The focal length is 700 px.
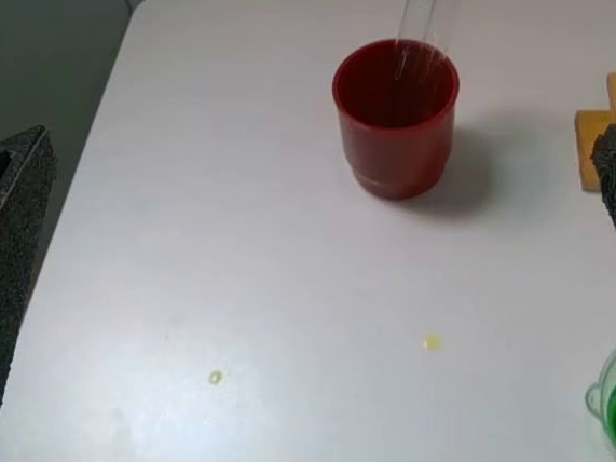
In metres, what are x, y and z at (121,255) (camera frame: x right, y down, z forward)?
(-0.142, 0.018, 0.526)

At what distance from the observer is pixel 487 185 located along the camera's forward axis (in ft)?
1.686

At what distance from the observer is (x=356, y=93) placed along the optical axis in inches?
19.18

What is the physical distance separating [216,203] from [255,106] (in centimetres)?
9.8

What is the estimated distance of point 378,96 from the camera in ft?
1.660

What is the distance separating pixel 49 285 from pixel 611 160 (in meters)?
0.472

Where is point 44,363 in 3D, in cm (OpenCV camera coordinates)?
(-18.6, 9.3, 49.0)

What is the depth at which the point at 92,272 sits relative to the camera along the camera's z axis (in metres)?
0.522

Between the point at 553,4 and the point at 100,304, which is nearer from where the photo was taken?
the point at 100,304

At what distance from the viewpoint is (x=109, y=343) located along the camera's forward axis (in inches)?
19.36

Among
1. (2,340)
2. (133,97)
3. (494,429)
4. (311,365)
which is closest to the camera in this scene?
(2,340)

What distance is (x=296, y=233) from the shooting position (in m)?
0.516

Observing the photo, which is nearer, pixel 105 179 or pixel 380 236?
pixel 380 236

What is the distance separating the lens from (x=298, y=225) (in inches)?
20.41

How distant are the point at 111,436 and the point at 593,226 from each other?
13.88 inches

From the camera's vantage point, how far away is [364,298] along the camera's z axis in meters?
0.483

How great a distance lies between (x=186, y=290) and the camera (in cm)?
50.4

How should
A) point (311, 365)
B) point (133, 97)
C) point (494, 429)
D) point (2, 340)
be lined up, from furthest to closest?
1. point (133, 97)
2. point (311, 365)
3. point (494, 429)
4. point (2, 340)

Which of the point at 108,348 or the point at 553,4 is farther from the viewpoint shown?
the point at 553,4

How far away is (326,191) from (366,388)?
0.152m

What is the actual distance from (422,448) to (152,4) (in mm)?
478

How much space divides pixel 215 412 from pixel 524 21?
1.330 ft

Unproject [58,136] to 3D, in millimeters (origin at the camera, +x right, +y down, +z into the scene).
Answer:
(-349, -132, 949)
